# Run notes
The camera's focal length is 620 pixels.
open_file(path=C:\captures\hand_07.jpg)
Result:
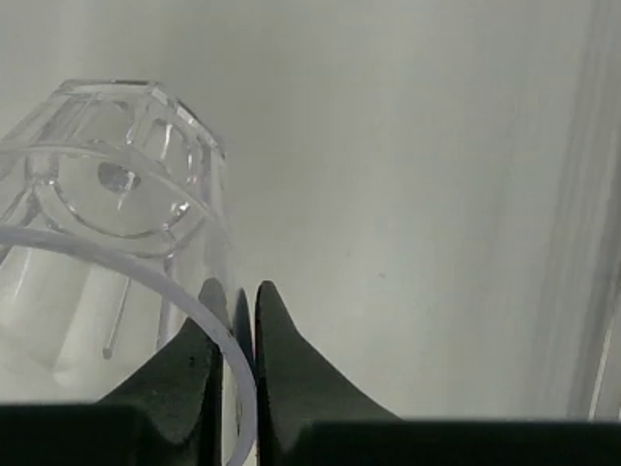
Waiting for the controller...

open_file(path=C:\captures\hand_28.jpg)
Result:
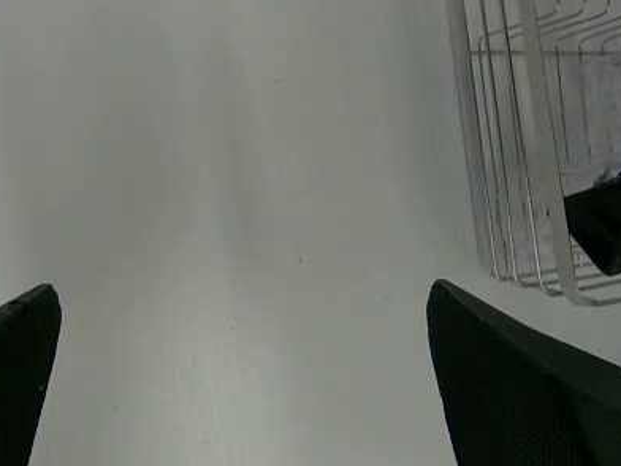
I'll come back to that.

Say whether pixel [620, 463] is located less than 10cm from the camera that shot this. yes
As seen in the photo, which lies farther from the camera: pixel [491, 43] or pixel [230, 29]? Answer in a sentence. Ranking pixel [491, 43] and pixel [230, 29] by depth, the farther comes out as pixel [491, 43].
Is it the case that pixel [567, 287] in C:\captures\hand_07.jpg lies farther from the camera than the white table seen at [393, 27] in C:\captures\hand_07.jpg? yes
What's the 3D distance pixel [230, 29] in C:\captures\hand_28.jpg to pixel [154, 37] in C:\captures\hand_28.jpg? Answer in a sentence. The real-world distance between pixel [230, 29] in C:\captures\hand_28.jpg and pixel [154, 37] in C:\captures\hand_28.jpg is approximately 6.0cm.
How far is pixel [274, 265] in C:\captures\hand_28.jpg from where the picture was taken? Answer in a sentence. Relative to the camera, pixel [274, 265] in C:\captures\hand_28.jpg sits at a depth of 46.5cm.
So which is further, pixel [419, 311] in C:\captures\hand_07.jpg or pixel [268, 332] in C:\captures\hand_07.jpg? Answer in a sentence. Measured from the camera, the farther of pixel [419, 311] in C:\captures\hand_07.jpg and pixel [268, 332] in C:\captures\hand_07.jpg is pixel [419, 311] in C:\captures\hand_07.jpg.
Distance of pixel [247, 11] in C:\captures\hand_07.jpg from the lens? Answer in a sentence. Pixel [247, 11] in C:\captures\hand_07.jpg sits 35.6cm from the camera.
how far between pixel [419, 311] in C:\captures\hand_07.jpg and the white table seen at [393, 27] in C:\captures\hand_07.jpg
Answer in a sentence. As the crow flies, pixel [419, 311] in C:\captures\hand_07.jpg to the white table seen at [393, 27] in C:\captures\hand_07.jpg is 18.4cm.
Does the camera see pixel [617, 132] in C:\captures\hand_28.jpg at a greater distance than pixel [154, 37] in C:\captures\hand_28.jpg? yes
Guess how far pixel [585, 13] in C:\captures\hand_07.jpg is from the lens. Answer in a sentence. The depth of pixel [585, 13] in C:\captures\hand_07.jpg is 44.8cm.
